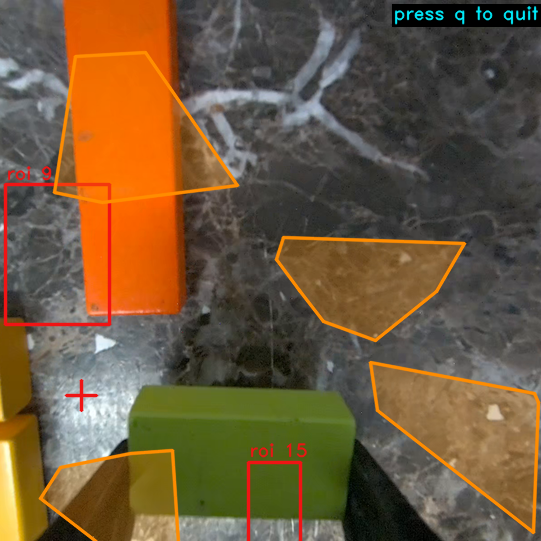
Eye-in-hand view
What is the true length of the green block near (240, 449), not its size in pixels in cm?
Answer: 6.0
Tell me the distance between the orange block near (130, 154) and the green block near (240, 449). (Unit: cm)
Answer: 8.3
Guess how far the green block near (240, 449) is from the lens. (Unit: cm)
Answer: 8.2
